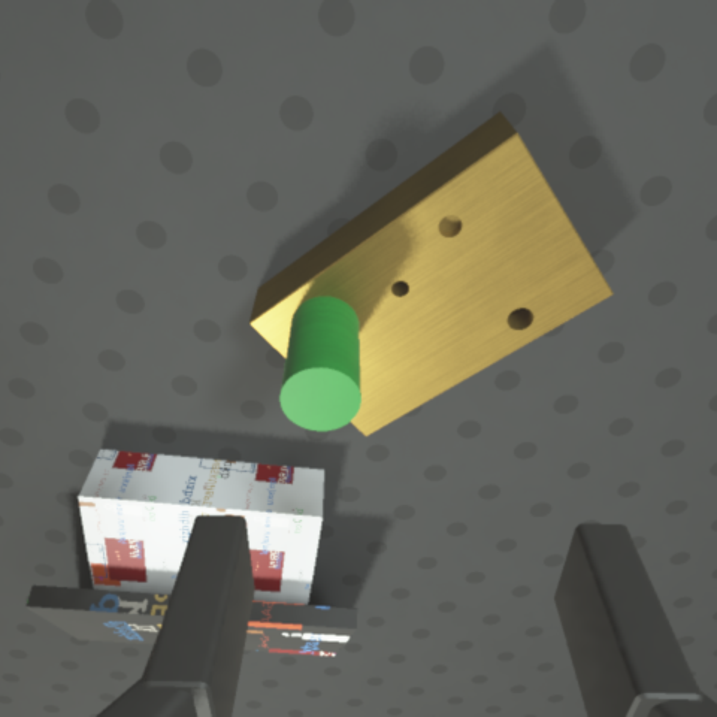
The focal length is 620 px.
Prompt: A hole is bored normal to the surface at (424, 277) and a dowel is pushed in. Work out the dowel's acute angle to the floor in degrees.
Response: 90°.

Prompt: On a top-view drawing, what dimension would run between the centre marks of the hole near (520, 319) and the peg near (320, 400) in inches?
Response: 2.7 inches.

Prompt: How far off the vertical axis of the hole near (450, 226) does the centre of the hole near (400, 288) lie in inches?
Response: 1.1 inches.

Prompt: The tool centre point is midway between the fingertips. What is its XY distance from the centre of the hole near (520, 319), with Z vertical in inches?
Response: 2.0 inches.

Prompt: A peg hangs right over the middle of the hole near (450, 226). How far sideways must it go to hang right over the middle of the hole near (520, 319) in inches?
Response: 1.7 inches.

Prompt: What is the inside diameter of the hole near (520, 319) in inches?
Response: 0.4 inches.

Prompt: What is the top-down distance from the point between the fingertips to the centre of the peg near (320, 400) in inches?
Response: 1.0 inches.

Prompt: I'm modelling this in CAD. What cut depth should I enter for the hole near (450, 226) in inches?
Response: 0.2 inches.

